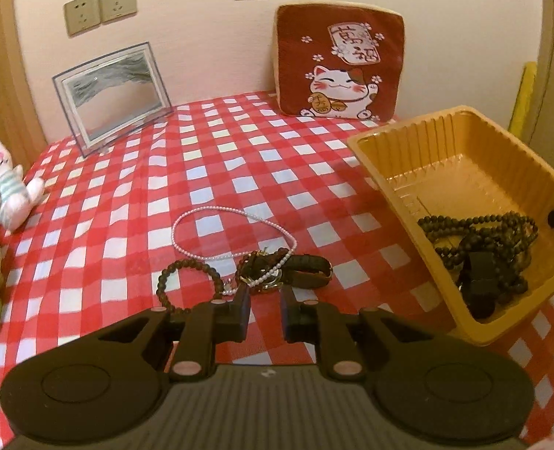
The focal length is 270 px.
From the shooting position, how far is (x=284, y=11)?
0.36m

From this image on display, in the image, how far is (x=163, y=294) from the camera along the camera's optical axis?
22.6 cm

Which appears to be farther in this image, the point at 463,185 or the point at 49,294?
the point at 463,185

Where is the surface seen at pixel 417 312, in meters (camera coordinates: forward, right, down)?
(0.206, 0.122, 0.075)

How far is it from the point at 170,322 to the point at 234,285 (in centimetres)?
15.0

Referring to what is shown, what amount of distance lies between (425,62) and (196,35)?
27.85 inches

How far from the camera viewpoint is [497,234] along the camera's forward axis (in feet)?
0.68

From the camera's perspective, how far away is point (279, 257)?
0.22 metres

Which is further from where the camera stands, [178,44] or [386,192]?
[178,44]

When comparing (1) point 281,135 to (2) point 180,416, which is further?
(1) point 281,135

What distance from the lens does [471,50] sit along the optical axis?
0.68m

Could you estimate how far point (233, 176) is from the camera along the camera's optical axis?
0.35 meters

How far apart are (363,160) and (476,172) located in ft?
0.60

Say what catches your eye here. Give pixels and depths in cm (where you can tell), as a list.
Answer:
- worktop (238, 167): 36.4 cm
- pearl necklace (216, 229)
- dark bead bracelet (187, 281)

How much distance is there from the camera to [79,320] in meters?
0.19

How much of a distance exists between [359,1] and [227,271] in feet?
2.38

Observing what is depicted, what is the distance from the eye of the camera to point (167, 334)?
83mm

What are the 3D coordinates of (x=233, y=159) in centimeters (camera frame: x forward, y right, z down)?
(38.1, -6.2, -9.4)
